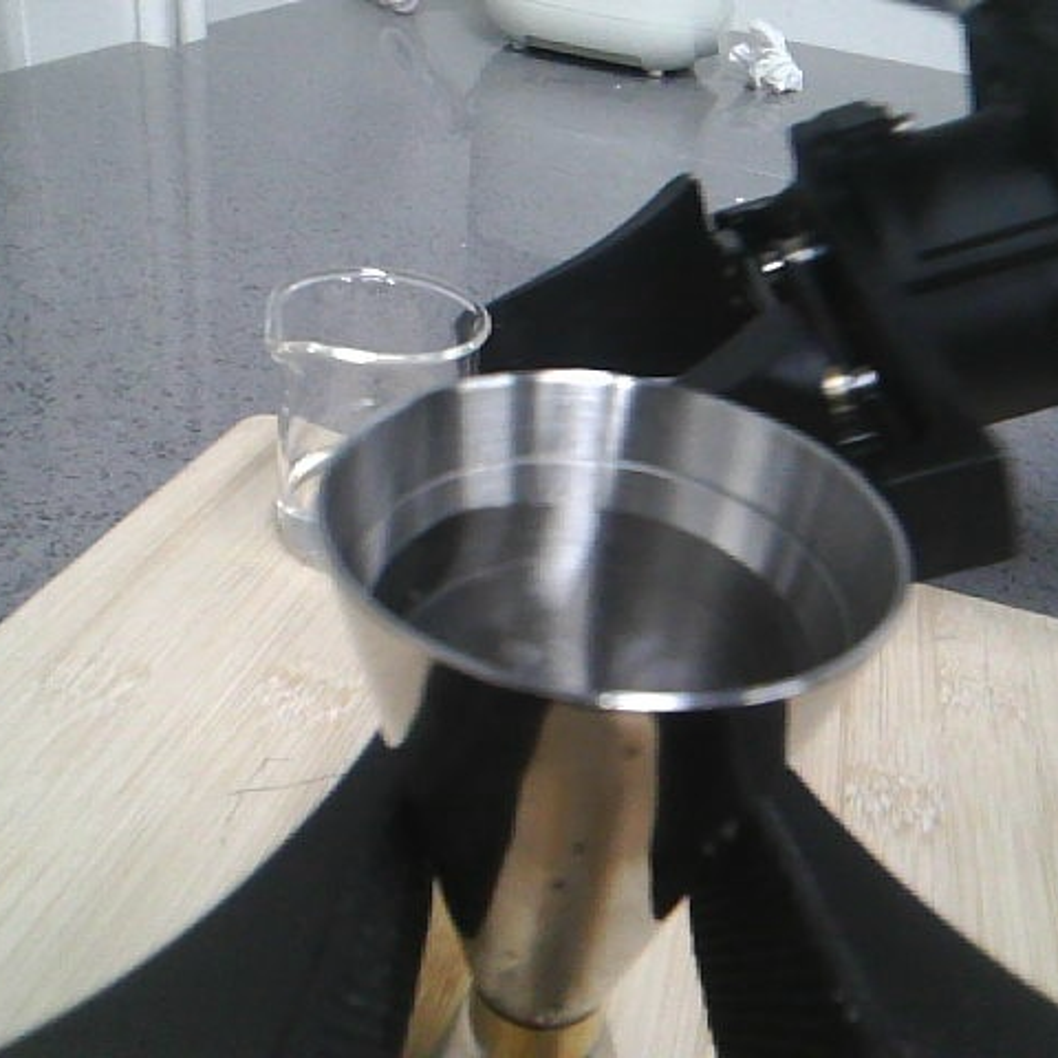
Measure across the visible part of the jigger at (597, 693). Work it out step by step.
Physical size ≈ 4.0 cm
Edge pixels: (400, 755), (901, 599)
Apparent size = √((901 − 400)² + (755 − 599)²) = 525 px
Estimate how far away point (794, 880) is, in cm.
8.7
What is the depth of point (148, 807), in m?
0.189
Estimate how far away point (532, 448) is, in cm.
10.8
